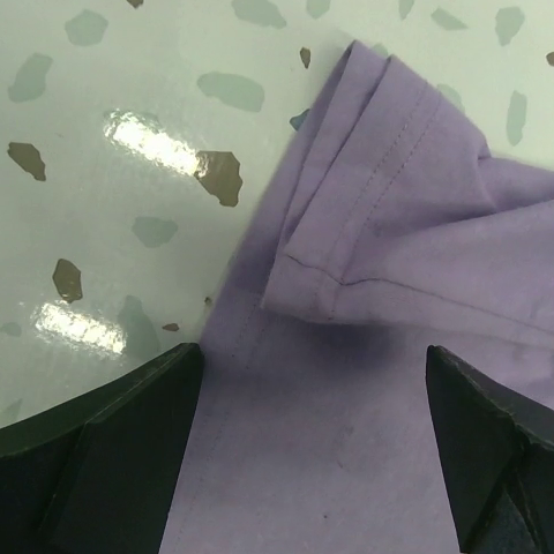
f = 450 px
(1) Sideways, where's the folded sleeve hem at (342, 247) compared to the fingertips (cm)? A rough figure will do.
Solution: 1 cm to the right
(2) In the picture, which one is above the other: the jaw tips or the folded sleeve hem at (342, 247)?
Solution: the folded sleeve hem at (342, 247)
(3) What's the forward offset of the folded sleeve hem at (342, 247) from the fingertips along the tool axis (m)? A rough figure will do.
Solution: about 0.03 m
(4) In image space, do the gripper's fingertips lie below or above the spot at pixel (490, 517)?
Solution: above
